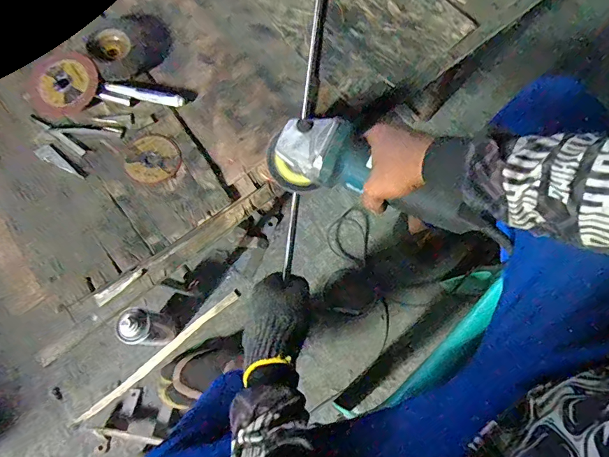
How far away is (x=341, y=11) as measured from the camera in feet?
1.97

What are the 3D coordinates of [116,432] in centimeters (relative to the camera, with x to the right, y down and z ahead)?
(-36.1, 39.0, 76.6)

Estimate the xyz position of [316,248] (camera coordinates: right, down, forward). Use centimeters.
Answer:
(2.8, 4.5, 90.1)

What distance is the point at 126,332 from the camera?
69.0cm

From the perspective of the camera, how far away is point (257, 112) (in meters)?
0.56

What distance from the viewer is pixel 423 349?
83.5cm

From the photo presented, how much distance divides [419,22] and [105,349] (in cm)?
86.0

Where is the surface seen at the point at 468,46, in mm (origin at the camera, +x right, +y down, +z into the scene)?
(243, -270, 592)

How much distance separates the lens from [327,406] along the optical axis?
811mm

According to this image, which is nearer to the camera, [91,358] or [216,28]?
[216,28]

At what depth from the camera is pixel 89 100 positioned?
520 millimetres

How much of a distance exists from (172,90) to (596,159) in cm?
49.4

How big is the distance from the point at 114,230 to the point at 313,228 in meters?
0.49

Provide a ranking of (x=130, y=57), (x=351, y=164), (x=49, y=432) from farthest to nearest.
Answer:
(x=49, y=432), (x=130, y=57), (x=351, y=164)

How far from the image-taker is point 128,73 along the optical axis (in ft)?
1.78

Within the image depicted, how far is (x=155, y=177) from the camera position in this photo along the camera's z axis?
51.1 cm

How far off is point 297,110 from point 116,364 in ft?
2.16

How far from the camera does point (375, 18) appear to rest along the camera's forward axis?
1.978ft

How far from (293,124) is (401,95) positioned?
0.20 metres

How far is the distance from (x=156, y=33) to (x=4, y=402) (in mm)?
767

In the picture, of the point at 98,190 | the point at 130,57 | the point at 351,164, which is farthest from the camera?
the point at 130,57

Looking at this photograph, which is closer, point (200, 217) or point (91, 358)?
point (200, 217)

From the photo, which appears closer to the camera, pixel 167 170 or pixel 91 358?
pixel 167 170
